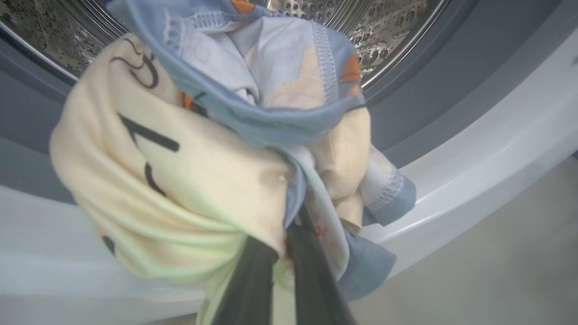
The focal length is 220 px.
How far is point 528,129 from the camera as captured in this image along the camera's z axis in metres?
0.144

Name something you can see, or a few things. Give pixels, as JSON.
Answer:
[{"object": "steel drum", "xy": [384, 27]}, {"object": "grey seal", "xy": [429, 81]}, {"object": "clothes", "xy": [203, 158]}]

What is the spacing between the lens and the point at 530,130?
14.4 cm

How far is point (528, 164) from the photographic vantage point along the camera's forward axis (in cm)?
15.5

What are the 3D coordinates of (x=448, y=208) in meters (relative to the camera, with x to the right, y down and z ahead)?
(0.129, 0.042, 0.176)

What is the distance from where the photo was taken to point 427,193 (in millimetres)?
176

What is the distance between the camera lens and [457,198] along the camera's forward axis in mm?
172

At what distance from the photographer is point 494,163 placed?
159 mm

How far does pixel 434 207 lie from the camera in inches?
6.98

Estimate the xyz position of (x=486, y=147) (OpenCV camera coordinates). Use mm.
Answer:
(142, -7, 154)

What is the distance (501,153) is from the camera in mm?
156
